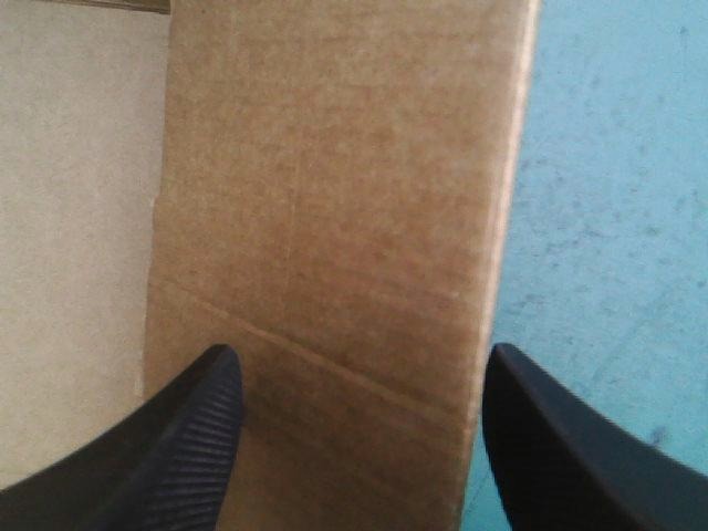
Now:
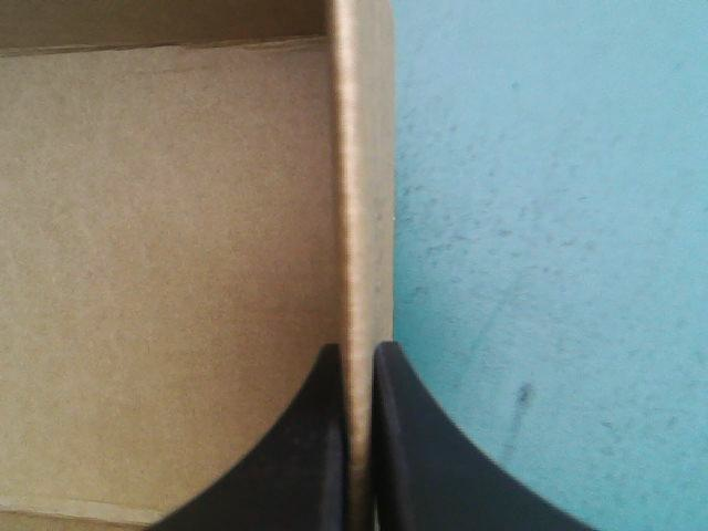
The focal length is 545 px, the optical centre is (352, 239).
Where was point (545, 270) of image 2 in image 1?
[701, 283]
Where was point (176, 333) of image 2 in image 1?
hidden
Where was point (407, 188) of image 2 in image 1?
[526, 161]
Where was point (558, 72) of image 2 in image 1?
out of view
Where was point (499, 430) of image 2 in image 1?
hidden
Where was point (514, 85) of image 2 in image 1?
[686, 28]
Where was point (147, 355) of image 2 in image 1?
hidden
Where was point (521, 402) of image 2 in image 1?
hidden
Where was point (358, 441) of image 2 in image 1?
moved
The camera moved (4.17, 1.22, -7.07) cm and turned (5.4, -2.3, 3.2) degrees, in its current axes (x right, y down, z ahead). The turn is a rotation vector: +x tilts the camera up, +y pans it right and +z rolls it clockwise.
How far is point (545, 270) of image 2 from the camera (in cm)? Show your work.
In image 1: (701, 283)
Lens distortion: small
Corrected for the turn = (701, 283) rotated by (-5.4, 2.3, -3.2) degrees = (740, 316)
Disparity in x = 740 - 545 = 195 px
Pixels from centre = 740 - 352 = 388 px
Depth = (focal length * move right - pixels from centre * move ahead) / disparity = (545 * 4.17 - 388 * (-7.07)) / 195 = (2272.65 - (-2743.16)) / 195 = 5015.81 / 195 = 25.7 cm
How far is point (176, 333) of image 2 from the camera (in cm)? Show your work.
In image 1: hidden, so can't triangulate
Depth: about 19.8 cm
